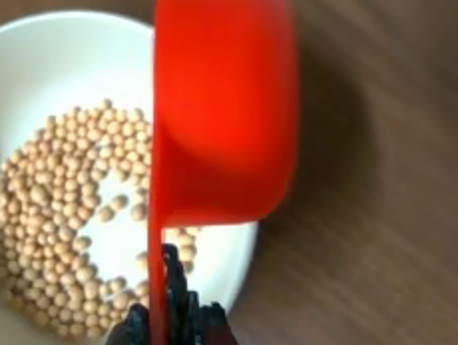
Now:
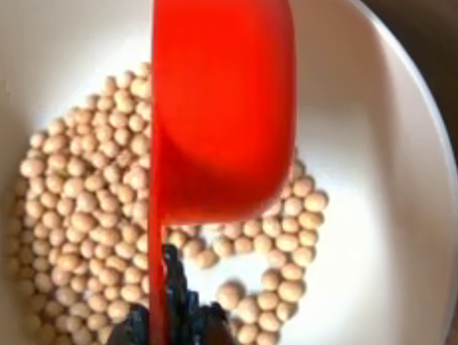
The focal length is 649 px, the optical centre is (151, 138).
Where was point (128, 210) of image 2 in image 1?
[70, 209]
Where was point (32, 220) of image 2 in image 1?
[2, 223]
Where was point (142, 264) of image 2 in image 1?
[78, 247]
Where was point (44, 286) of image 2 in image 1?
[14, 269]
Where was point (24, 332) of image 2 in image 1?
[2, 303]
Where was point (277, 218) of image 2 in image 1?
hidden
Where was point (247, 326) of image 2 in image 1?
hidden
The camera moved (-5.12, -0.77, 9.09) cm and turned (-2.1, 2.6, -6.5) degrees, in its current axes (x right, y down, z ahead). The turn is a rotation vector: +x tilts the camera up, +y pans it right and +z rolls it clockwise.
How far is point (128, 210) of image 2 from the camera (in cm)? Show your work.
In image 1: (70, 209)
Lens distortion: small
Corrected for the turn = (70, 209) rotated by (2.1, -2.6, 6.5) degrees = (34, 174)
Disparity in x = 34 - 128 = -94 px
Pixels from centre = 34 - 151 = -117 px
Depth = (focal length * move right - pixels from centre * move ahead) / disparity = (649 * (-5.12) - (-117) * 9.09) / (-94) = (-3322.88 - (-1063.53)) / (-94) = -2259.35 / (-94) = 24.0 cm
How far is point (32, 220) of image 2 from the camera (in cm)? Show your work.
In image 1: (2, 223)
Lens distortion: small
Corrected for the turn = (2, 223) rotated by (2.1, -2.6, 6.5) degrees = (-36, 181)
Disparity in x = -36 - 32 = -68 px
Pixels from centre = -36 - 151 = -187 px
Depth = (focal length * move right - pixels from centre * move ahead) / disparity = (649 * (-5.12) - (-187) * 9.09) / (-68) = (-3322.88 - (-1699.83)) / (-68) = -1623.05 / (-68) = 23.9 cm
